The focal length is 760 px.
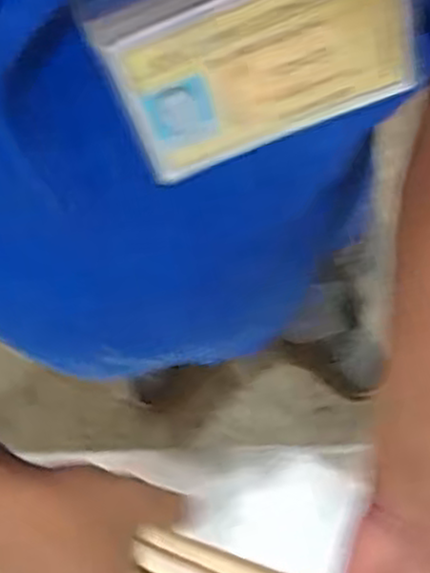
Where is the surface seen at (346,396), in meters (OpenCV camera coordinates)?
(0.240, 0.198, 1.378)

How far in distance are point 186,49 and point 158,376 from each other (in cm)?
121.8

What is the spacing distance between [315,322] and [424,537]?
26.7 centimetres

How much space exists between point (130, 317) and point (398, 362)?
15.3 cm

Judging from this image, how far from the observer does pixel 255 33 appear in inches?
8.93

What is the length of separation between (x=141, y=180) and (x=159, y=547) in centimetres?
26.5

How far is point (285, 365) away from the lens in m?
1.486

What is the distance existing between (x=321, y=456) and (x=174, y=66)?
492mm

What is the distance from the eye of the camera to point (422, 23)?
0.241 m

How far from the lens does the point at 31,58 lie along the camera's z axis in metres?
0.212

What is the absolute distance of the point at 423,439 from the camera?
40.6 centimetres

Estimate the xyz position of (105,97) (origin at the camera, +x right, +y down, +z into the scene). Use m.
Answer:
(-0.033, -0.057, 0.229)

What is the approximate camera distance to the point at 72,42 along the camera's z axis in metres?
0.210

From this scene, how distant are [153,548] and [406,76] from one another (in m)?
0.317

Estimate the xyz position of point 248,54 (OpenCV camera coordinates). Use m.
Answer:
(0.010, -0.072, 0.232)

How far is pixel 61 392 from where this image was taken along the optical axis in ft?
4.674

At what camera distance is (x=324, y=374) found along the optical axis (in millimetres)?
1389

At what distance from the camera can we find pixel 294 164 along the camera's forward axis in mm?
298
